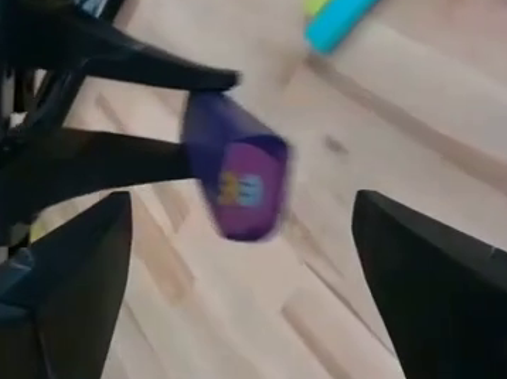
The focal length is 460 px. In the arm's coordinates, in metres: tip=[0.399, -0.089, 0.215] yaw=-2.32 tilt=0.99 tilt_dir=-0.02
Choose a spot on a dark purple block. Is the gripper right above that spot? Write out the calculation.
Dark purple block: pixel (238, 152)
Where the gripper would land: (254, 214)
Error right in the picture ≈ 0.007 m (as if seen from straight overhead; perspective puts the point's pixel left of the landing spot)
Error up in the picture ≈ 0.011 m
Picture right, in the arm's axes = (cos(yaw), sin(yaw)) = (cos(-2.32), sin(-2.32)) = (-0.681, -0.732)
Picture up, in the arm's axes = (-sin(yaw), cos(yaw)) = (0.732, -0.681)
Move = error right · picture right + error up · picture up = 0.007 · (-0.681, -0.732) + 0.011 · (0.732, -0.681) = (0.003, -0.013) m
New position = tip + move = (0.399, -0.089) + (0.003, -0.013) = (0.402, -0.102) m
Length of the move = √(0.003² + (-0.013)²) = 0.013 m
Lined up (within 0.02 m)? 0.013 < 0.02, so yes
